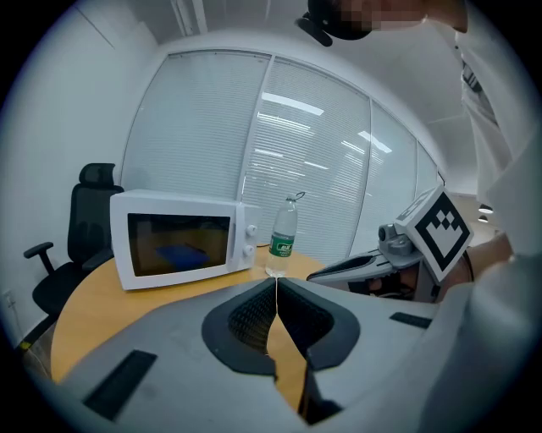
Measured from the camera, the point at column 287, row 184 is 0.917 m away.
Measured from the camera, the point at column 360, row 264 is 0.153 m away.
Measured from the camera, the point at column 227, row 252 is 0.395 m away.
Measured from the camera, the point at column 189, row 208 is 0.290 m away.
